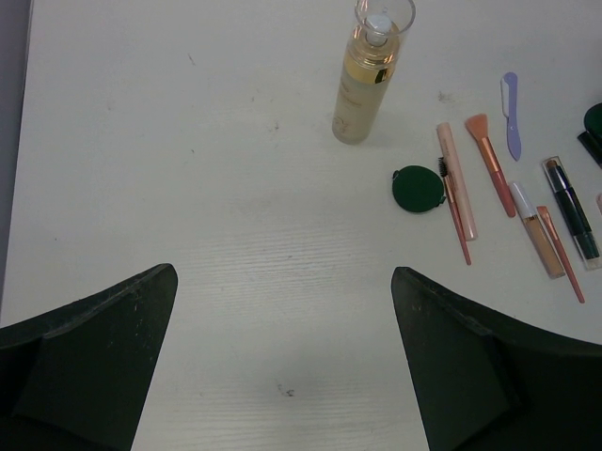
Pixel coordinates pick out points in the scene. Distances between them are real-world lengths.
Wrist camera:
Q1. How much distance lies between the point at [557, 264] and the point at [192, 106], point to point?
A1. 41.8 cm.

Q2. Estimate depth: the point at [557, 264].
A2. 36.3 cm.

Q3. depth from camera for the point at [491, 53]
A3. 42.3 cm.

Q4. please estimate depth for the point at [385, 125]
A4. 40.4 cm.

